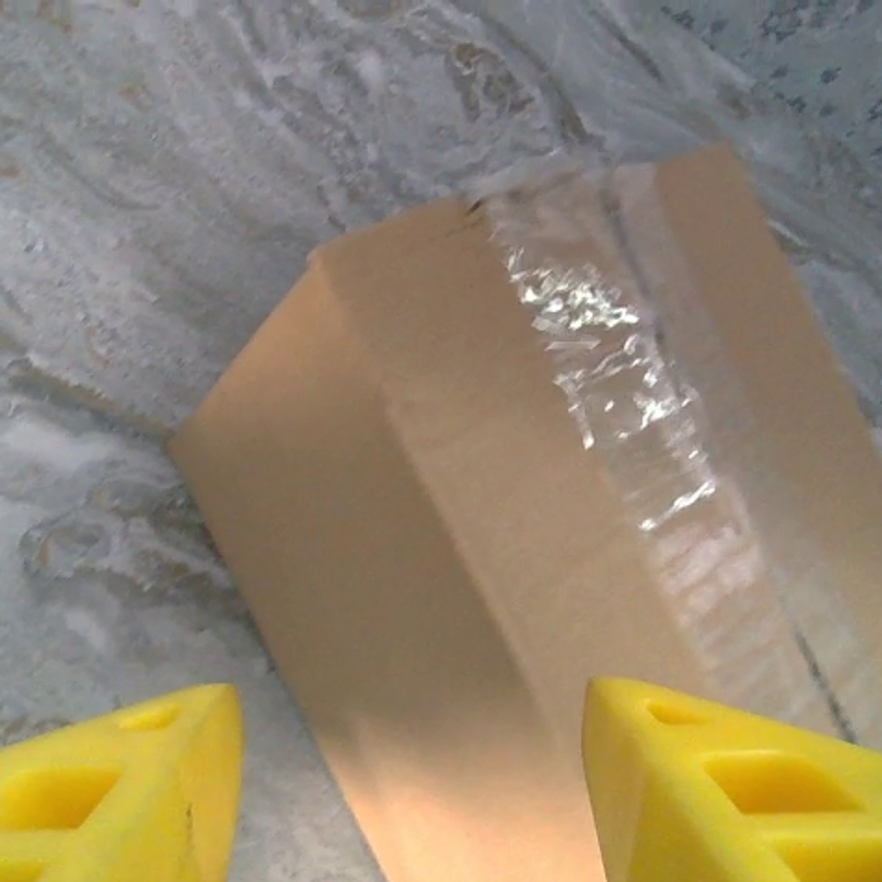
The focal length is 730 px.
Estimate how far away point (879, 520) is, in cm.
18.5
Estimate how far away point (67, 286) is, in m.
0.272
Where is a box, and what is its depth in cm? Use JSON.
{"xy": [457, 537], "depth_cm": 13.3}
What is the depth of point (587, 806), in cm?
13.5
